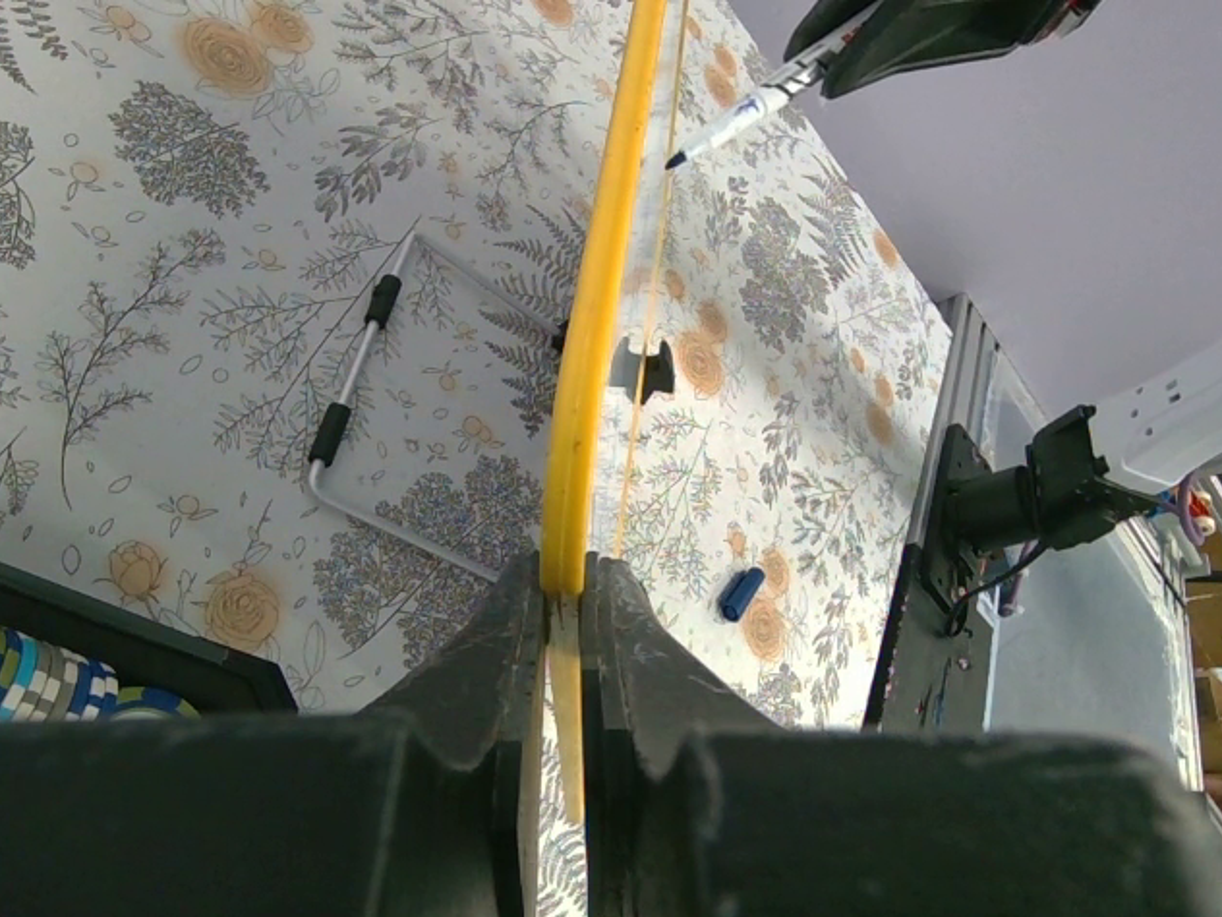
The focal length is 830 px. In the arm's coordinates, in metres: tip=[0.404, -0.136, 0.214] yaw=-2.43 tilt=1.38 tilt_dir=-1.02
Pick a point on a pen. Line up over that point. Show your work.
Pen: at (801, 72)
Spot straight below the gripper: (274, 697)
Gap right in the image ≈ 0.076 m
Gap up in the image ≈ 0.177 m
Image right, in the arm's axes = (cos(yaw), sin(yaw)) = (cos(-2.43), sin(-2.43)) = (-0.757, -0.653)
Image up, in the arm's axes = (-sin(yaw), cos(yaw)) = (0.653, -0.757)
Move = gap right · image right + gap up · image up = 0.076 · (-0.757, -0.653) + 0.177 · (0.653, -0.757) = (0.058, -0.184) m
Target = tip + move = (0.404, -0.136) + (0.058, -0.184) = (0.462, -0.320) m
Length of the move = √(0.058² + (-0.184)²) = 0.193 m
Lined up before the move (within 0.02 m)? 0.193 ≥ 0.02, so no
